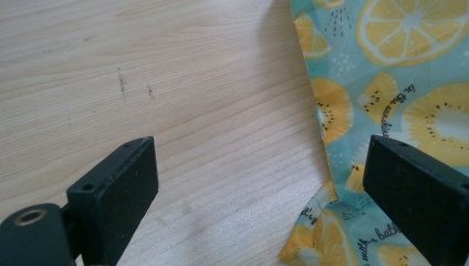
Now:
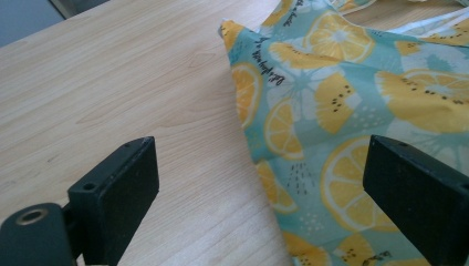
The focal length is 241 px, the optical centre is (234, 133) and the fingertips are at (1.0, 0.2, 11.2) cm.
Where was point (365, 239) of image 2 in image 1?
[392, 78]
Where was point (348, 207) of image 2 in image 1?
[381, 45]
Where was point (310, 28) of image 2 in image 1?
out of view
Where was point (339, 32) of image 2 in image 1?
out of view
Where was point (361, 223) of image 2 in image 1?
[391, 56]
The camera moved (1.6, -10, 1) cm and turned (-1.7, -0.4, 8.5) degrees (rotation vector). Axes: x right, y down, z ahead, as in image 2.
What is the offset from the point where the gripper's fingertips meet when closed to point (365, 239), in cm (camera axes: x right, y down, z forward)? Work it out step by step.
In image 1: (392, 78)
Lens distortion: small
Corrected for the turn = (392, 78) rotated by (1.7, 0.4, -8.5) degrees = (385, 47)
Disparity in y = 47 - 239 = -192 px
Pixels from centre = 47 - 133 = -86 px
Depth = (focal length * move down - pixels from centre * move ahead) / disparity = (241 * (-10) - (-86) * 1) / (-192) = (-2410 - (-86)) / (-192) = -2324 / (-192) = 12.1 cm
Right of the camera = (x - centre x) * depth / focal length = (365 - 234) * 12.1 / 241 = 6.6 cm
Down from the camera = (y - centre y) * depth / focal length = (239 - 133) * 12.1 / 241 = 5.3 cm
From the fingertips = (right, down, depth) - fingertips = (6.6, 5.3, 12.1) - (1.0, 0.2, 11.2) = (5.6, 5.1, 0.9) cm
Between the fingers? no
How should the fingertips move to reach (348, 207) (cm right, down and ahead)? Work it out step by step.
In image 1: (381, 45)
Lens distortion: small
Corrected for the turn = (381, 45) rotated by (1.7, 0.4, -8.5) degrees = (370, 15)
Disparity in y = 15 - 207 = -192 px
Pixels from centre = 15 - 133 = -118 px
Depth = (focal length * move down - pixels from centre * move ahead) / disparity = (241 * (-10) - (-118) * 1) / (-192) = (-2410 - (-118)) / (-192) = -2292 / (-192) = 11.9 cm
Right of the camera = (x - centre x) * depth / focal length = (348 - 234) * 11.9 / 241 = 5.6 cm
Down from the camera = (y - centre y) * depth / focal length = (207 - 133) * 11.9 / 241 = 3.7 cm
From the fingertips = (right, down, depth) - fingertips = (5.6, 3.7, 11.9) - (1.0, 0.2, 11.2) = (4.6, 3.5, 0.7) cm
Between the fingers? no
